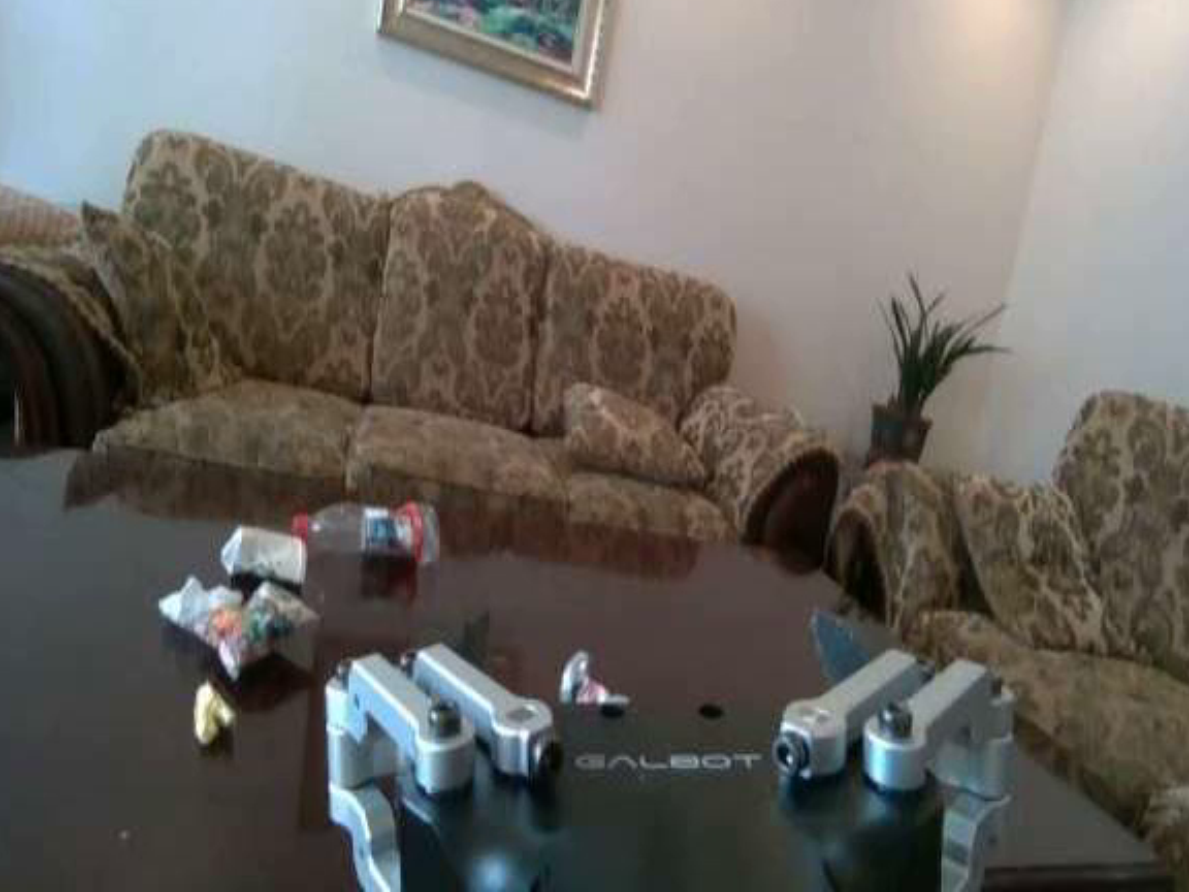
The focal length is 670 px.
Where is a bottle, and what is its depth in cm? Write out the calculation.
Pixel: (405, 531)
Edges: (295, 517), (438, 536)
Size in pixels = √((438 − 295)² + (536 − 517)²) = 144 px
Physical size ≈ 22.0 cm
Distance from the camera = focal length × physical size ÷ size in pixels = 670 × 22.0 ÷ 144 = 102.4 cm
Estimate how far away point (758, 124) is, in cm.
295.1
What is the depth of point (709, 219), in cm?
294.6
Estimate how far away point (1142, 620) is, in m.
1.822
